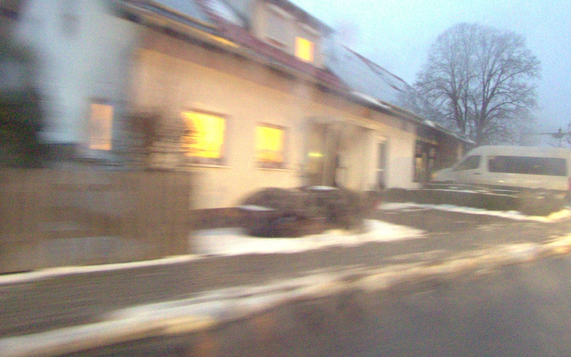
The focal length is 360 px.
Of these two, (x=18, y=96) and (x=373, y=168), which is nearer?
(x=18, y=96)

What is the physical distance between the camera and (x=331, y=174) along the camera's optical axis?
1254 centimetres

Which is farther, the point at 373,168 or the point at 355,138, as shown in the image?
the point at 373,168

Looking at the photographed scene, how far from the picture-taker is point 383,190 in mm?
15622

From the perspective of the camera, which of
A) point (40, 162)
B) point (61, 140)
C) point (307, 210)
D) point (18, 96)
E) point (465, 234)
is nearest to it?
point (18, 96)

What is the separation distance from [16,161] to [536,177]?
18653 mm

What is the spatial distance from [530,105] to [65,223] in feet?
190

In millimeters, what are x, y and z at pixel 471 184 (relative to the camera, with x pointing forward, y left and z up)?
(14545, -7577, -237)

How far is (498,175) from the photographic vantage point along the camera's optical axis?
1673 cm

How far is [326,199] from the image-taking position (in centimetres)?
738

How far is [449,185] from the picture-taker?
585 inches

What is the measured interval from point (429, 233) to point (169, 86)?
20.9 ft

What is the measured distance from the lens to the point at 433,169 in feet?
59.8

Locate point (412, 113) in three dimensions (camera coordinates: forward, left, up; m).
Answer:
(16.92, -6.03, 2.98)

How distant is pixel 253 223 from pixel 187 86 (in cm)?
321

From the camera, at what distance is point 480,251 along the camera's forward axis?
22.2 ft

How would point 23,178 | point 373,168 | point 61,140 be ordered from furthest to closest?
point 373,168
point 61,140
point 23,178

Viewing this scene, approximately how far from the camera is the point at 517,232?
8441 mm

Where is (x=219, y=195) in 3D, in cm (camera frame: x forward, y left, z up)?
(849, 158, -38)

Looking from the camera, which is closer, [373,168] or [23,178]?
[23,178]

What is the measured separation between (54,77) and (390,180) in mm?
13210

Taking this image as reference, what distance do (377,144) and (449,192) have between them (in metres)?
4.02

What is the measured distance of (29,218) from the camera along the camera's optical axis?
14.2 ft
